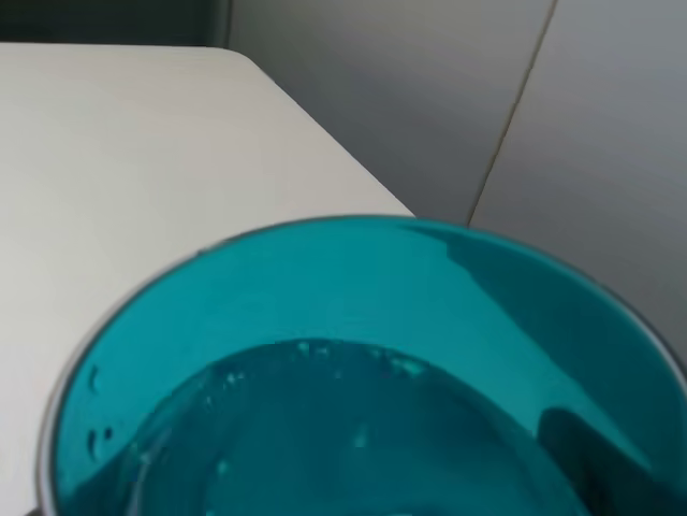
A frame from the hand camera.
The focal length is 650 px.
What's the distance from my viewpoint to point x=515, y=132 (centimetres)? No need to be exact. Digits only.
49
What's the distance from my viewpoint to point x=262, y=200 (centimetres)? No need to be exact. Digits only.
41
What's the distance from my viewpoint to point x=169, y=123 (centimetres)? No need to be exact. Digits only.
46
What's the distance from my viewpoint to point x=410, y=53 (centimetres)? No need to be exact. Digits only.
54
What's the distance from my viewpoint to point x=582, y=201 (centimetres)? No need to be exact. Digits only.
47
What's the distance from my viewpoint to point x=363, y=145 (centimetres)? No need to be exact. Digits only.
62
